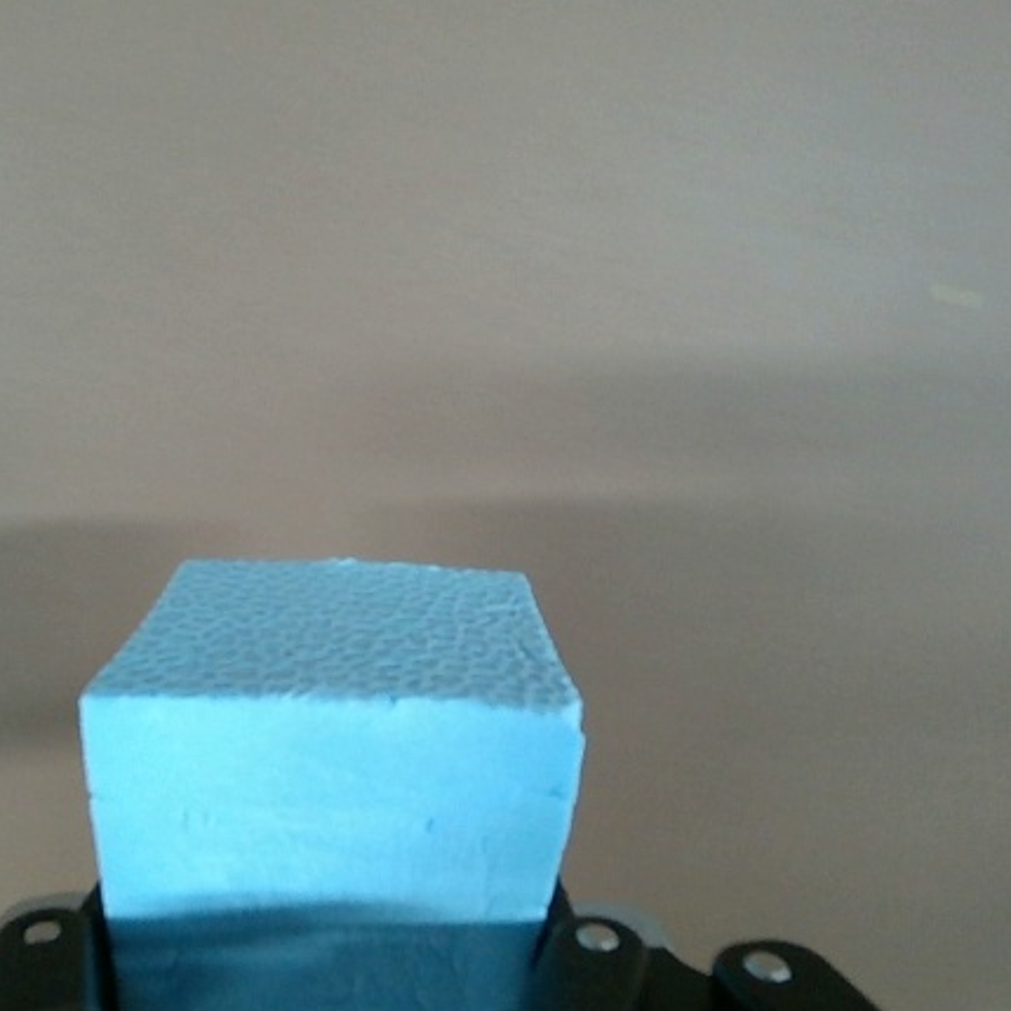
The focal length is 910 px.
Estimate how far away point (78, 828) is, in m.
0.299
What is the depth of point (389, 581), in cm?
15.3
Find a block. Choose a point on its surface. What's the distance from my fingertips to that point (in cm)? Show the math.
Where the fingertips would meet: at (342, 888), depth ≈ 16.4 cm
Block: at (332, 746), depth ≈ 10.3 cm
Ahead = object depth − fingertip depth = 10.3 − 16.4 = -6.1 cm
Right of the fingertips ≈ 0.3 cm
Down from the fingertips ≈ -3.9 cm
Total distance = √(ahead² + right² + down²) = √((-6.1)² + 0.3² + (-3.9)²) = 7.2 cm
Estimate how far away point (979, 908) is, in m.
0.366
